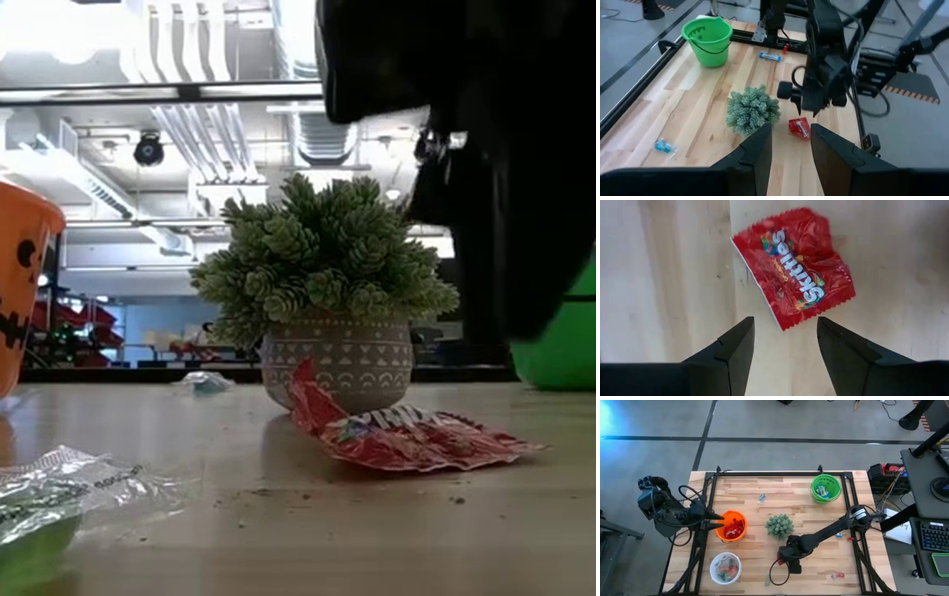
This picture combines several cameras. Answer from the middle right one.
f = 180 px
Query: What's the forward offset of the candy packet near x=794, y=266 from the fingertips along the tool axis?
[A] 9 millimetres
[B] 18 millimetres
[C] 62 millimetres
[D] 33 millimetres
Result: [D] 33 millimetres
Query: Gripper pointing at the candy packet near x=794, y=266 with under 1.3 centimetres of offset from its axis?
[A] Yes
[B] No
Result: [B] No
